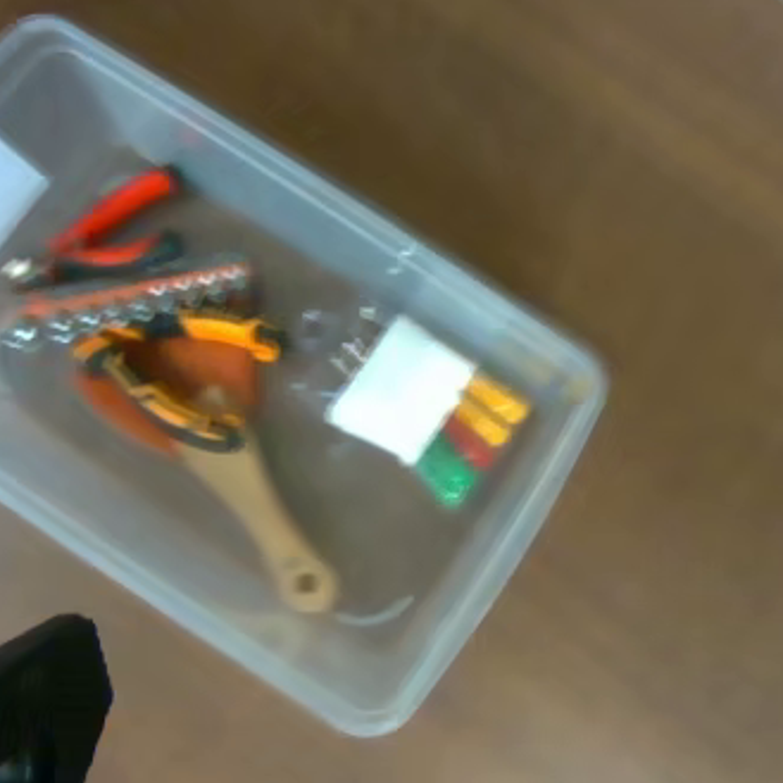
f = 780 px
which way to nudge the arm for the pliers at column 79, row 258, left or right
left

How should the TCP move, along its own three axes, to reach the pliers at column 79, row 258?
20.9 centimeters left, 4.4 centimeters down and 32.6 centimeters forward

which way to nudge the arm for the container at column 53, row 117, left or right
left

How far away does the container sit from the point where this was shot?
about 39.3 centimeters

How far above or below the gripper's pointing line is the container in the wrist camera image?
2.7 centimeters up

